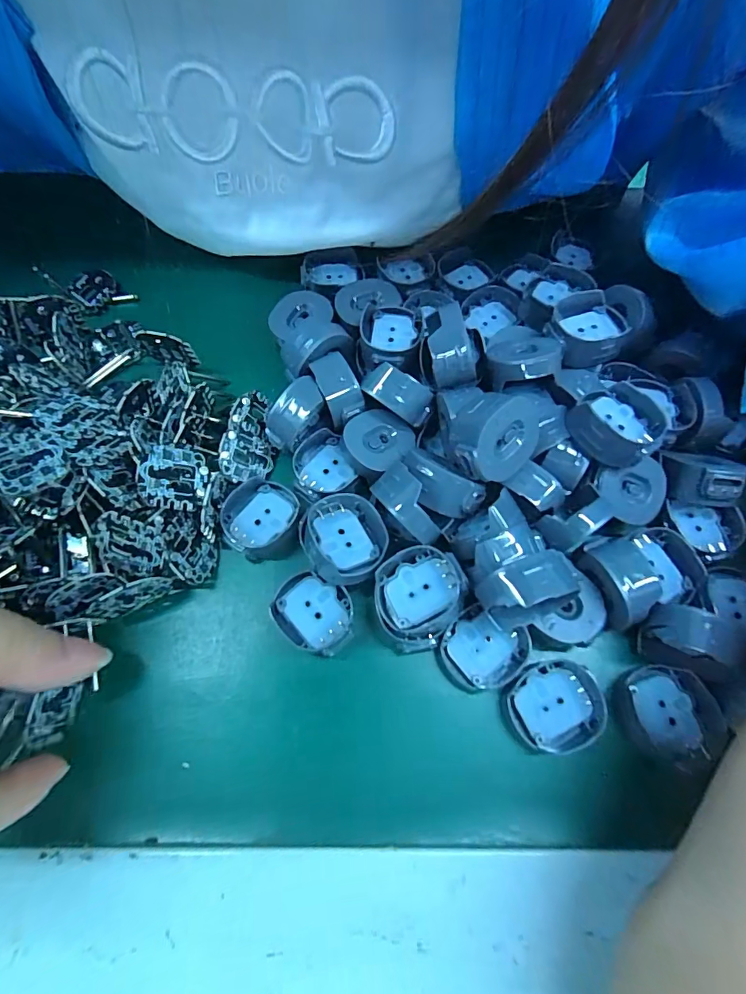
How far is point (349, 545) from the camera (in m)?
0.151
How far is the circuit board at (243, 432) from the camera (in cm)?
17.6
